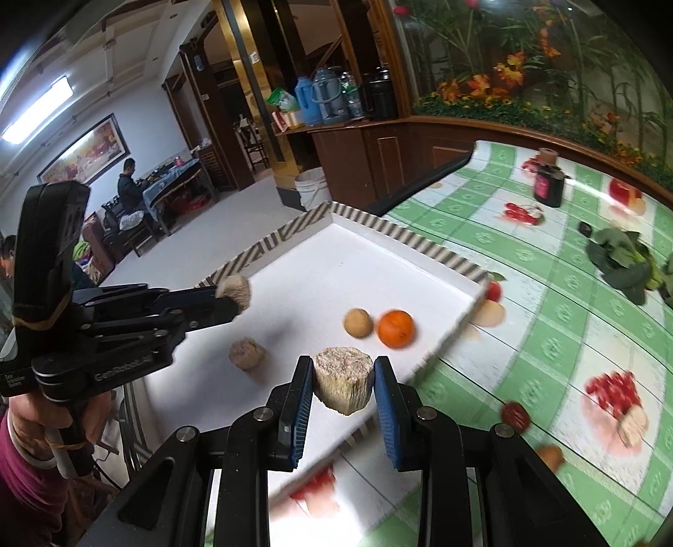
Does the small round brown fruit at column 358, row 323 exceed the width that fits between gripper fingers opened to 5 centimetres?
no

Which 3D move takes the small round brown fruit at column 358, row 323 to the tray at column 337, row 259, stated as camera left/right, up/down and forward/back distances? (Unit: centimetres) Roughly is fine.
left by 2, then up by 7, then forward by 9

